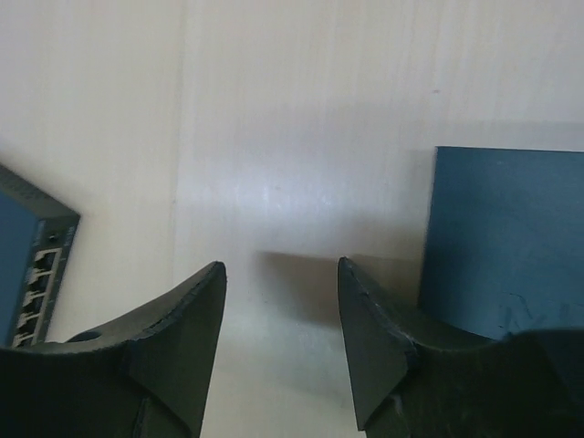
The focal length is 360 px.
So which is further, the dark blue slab seen at 506,237 or the spot at 219,355?
Probably the spot at 219,355.
I need to know which is nearer the camera, the spot at 148,157 or the spot at 496,282.
The spot at 496,282 is closer.
How far off is the spot at 538,299 from the dark blue slab seen at 506,237?
1.0 inches
Of the spot at 32,173 and the spot at 549,234, which has the smaller depth?
The spot at 549,234 is the nearer one.
What's the camera-distance offset of the ported box seen at 33,265 beyond the spot at 424,28?
2.3 inches.
Estimate depth: the spot at 538,299.
It's 5.0 inches away.
